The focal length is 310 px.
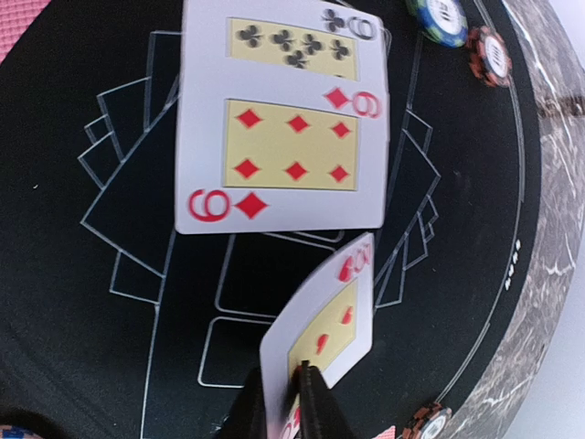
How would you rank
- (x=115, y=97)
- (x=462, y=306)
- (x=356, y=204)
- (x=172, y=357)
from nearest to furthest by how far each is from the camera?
(x=115, y=97) < (x=172, y=357) < (x=356, y=204) < (x=462, y=306)

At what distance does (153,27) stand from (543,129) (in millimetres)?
314

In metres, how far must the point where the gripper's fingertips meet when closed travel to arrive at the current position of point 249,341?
0.030

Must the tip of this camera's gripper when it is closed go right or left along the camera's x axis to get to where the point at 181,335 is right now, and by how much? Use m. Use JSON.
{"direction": "left", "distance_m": 0.039}

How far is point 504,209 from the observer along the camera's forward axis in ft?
0.612

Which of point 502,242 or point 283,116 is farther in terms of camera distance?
point 502,242

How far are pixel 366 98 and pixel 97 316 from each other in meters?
0.138

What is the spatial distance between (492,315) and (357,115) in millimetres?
196

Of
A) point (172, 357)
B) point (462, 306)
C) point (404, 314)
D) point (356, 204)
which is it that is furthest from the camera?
point (462, 306)

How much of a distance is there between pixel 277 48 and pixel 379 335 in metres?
0.141

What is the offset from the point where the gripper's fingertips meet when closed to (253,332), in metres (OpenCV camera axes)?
(-0.013, -0.007, 0.027)

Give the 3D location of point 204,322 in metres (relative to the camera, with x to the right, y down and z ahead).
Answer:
(-0.030, 0.038, 0.111)

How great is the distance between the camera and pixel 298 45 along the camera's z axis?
0.110m

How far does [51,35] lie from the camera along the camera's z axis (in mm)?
73

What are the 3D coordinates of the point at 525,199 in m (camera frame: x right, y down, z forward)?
(0.195, -0.016, 0.202)

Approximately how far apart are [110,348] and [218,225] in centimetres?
6.3

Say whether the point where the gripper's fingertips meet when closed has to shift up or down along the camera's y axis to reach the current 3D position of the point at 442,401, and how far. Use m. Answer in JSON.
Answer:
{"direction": "down", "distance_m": 0.089}

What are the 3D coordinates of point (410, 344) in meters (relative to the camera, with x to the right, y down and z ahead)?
(0.073, 0.072, 0.162)

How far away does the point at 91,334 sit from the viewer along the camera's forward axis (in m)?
0.094

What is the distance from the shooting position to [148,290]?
101mm

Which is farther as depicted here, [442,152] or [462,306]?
[462,306]

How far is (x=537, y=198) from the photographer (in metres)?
0.215

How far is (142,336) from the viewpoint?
0.334 ft

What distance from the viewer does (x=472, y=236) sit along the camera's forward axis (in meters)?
0.171

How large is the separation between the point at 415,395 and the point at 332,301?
12.5cm

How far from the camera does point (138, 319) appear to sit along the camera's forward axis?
0.331 feet
